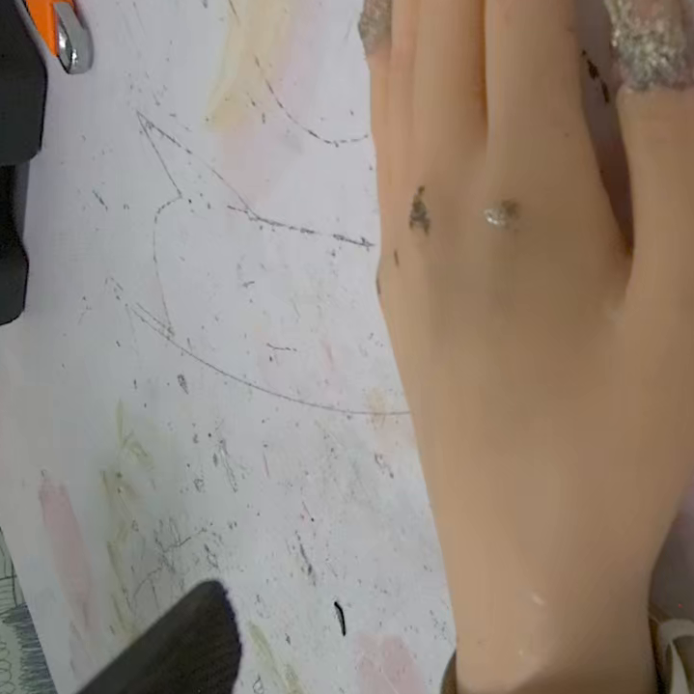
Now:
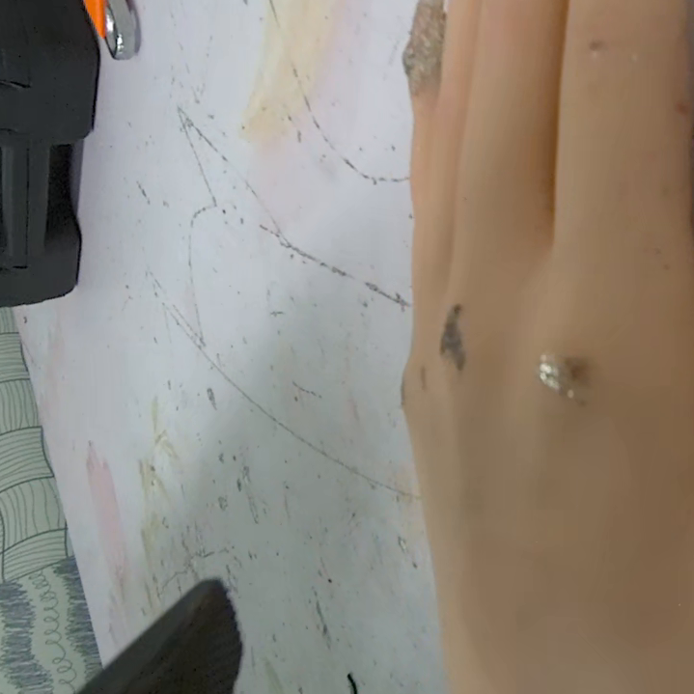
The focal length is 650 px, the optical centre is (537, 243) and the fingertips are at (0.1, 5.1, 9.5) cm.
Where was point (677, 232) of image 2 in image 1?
[573, 111]
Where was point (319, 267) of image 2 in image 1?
[288, 231]
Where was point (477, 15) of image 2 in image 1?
out of view
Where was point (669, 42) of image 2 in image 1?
out of view
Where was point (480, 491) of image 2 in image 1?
[447, 320]
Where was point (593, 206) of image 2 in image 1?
[513, 96]
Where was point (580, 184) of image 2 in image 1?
[503, 83]
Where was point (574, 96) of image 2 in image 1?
[495, 24]
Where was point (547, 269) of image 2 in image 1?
[485, 146]
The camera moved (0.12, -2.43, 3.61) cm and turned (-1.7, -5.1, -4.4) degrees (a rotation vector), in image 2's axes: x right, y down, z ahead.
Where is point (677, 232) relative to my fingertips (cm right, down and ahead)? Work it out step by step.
Match in image 1: (573, 111)
Lens distortion: small, but non-square pixels can throw off triangulation
Depth by eye: about 8.5 cm
Right of the camera = (x - centre x) * depth / focal length = (677 - 537) * 8.5 / 650 = 1.8 cm
Down from the camera = (y - centre y) * depth / focal length = (232 - 243) * 8.5 / 650 = -0.1 cm
Offset = (right, down, depth) - fingertips = (1.8, -0.1, 8.5) - (0.1, 5.1, 9.5) = (1.7, -5.2, -1.0) cm
Is that point where the fingertips would close? no
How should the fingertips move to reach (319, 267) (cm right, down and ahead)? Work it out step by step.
Match in image 1: (288, 231)
Lens distortion: small
Without the rotation = (288, 231) rotated by (1.7, 5.1, 4.4) degrees = (354, 196)
Disparity in y = 196 - 267 = -71 px
Pixels from centre = 196 - 243 = -47 px
Depth = (focal length * move down - pixels from centre * move ahead) / disparity = (650 * (-2.43) - (-47) * 3.61) / (-71) = (-1579.5 - (-169.67)) / (-71) = -1409.83 / (-71) = 19.9 cm
Right of the camera = (x - centre x) * depth / focal length = (319 - 537) * 19.9 / 650 = -6.7 cm
Down from the camera = (y - centre y) * depth / focal length = (267 - 243) * 19.9 / 650 = 0.7 cm
Offset = (right, down, depth) - fingertips = (-6.7, 0.7, 19.9) - (0.1, 5.1, 9.5) = (-6.8, -4.4, 10.4) cm
Is that point where the fingertips would close? no
